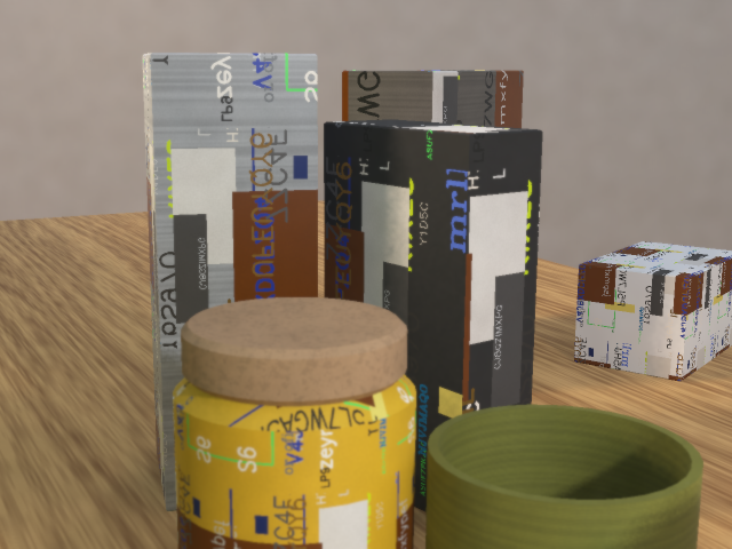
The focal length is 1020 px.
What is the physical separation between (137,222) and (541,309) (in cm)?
61.5

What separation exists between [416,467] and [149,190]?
174 mm

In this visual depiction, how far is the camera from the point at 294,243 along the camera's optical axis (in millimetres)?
437

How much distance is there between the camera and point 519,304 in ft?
1.416

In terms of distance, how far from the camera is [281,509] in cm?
26.0

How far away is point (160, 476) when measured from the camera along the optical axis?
482 millimetres

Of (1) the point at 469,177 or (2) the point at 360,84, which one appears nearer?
(1) the point at 469,177

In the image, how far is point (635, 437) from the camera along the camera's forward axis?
1.020 ft

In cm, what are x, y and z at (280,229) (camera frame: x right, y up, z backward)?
(-3.6, 1.9, -43.4)

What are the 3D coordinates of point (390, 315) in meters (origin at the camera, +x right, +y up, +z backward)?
(0.007, -0.012, -0.292)

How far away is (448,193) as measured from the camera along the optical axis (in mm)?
411

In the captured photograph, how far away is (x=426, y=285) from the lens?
42.9 centimetres

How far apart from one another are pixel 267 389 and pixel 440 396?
184mm

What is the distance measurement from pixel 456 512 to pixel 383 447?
26mm

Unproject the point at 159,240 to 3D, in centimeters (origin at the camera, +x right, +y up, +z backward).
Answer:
(-8.6, 1.4, -42.2)

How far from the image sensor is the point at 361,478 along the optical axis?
0.264 m

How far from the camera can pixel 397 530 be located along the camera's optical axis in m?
0.278

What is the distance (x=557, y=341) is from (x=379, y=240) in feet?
1.030

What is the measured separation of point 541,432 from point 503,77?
386 millimetres
